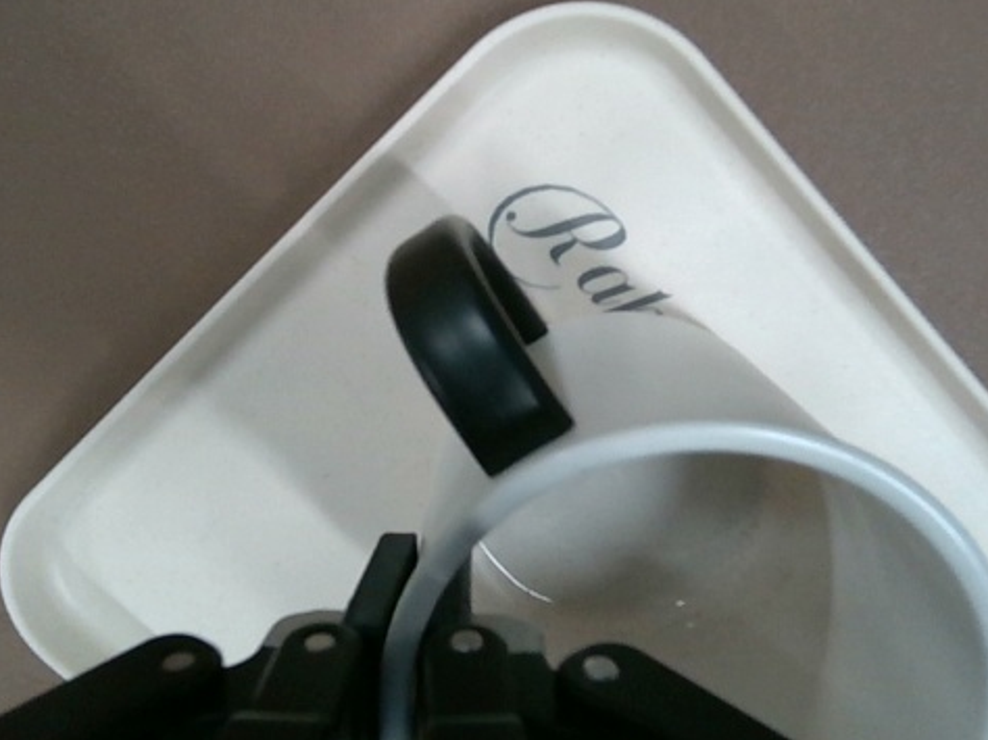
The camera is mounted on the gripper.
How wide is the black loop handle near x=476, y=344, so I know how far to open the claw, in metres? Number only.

0.016

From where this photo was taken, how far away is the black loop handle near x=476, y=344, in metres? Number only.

0.117

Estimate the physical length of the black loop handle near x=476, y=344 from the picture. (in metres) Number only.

0.038

